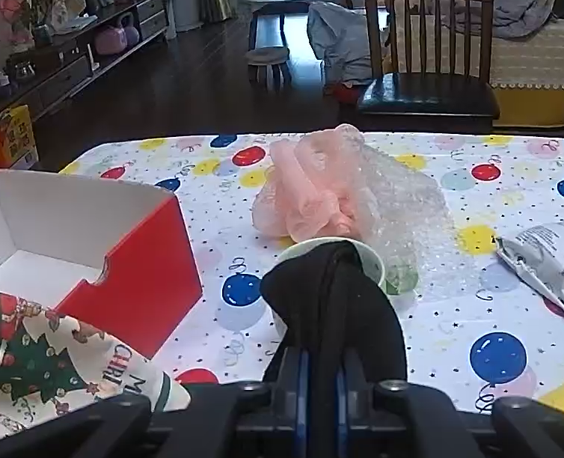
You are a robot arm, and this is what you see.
Report the depth value at the surface at (x=403, y=168).
Answer: 0.54 m.
Tell me the distance from the viewpoint to the surface at (x=493, y=345).
Answer: 0.40 m.
From the camera's point of view, which is nearer: the surface at (x=51, y=160) or the surface at (x=245, y=159)?
Answer: The surface at (x=245, y=159).
How far back from the lens is the surface at (x=255, y=1)?
Answer: 3.17 m.
In this picture, how far from the camera is the surface at (x=336, y=111)?
Answer: 2.71 m.
